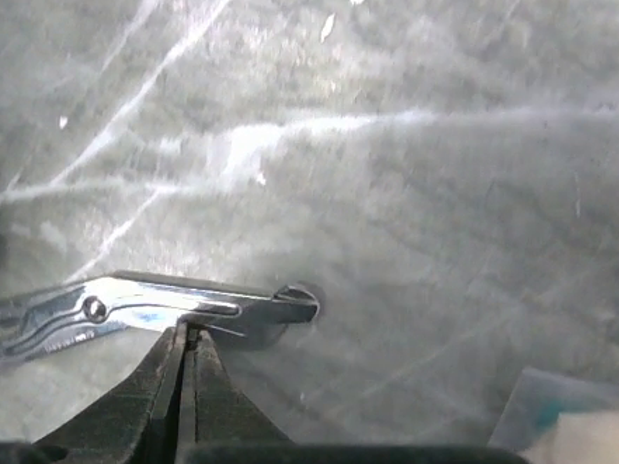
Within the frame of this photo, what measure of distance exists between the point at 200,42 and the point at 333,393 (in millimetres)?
87

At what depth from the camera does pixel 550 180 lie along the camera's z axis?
133 mm

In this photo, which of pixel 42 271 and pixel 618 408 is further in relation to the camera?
pixel 42 271

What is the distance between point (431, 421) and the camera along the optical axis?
14.5 centimetres

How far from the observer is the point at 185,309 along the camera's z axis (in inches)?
5.76

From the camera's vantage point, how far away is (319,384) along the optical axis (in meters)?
0.15

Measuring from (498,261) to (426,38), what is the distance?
0.05 meters

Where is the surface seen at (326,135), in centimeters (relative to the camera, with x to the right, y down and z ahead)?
(0.3, -2.1, 13.7)

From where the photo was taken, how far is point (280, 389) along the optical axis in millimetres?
149

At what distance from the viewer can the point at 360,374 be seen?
0.14 metres

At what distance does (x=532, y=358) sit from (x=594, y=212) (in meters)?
0.03

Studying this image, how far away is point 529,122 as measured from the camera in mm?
132

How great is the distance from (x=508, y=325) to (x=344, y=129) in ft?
0.18

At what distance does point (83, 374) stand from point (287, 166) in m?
0.08

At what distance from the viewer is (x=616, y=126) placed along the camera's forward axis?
13.0cm

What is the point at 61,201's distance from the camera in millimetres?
149

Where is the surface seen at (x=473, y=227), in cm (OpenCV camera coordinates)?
(3.4, -0.1, 13.7)

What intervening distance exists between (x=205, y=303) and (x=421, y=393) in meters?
0.05

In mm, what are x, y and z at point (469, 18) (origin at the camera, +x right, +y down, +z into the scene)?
(31, -42, 130)
